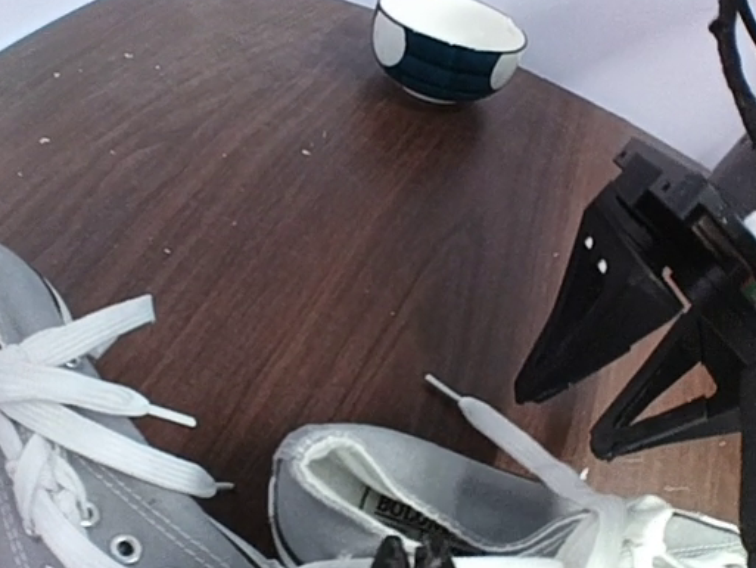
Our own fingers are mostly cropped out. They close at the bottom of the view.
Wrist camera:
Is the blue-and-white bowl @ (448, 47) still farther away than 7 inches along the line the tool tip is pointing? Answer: Yep.
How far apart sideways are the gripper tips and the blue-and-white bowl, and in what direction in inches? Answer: Something like 0.9 inches right.
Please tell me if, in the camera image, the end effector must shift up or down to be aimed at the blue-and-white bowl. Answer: Should be up.
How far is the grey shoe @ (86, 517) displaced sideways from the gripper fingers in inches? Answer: Looks like 3.6 inches left.
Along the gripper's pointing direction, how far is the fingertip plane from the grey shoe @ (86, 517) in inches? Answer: Roughly 0.4 inches.
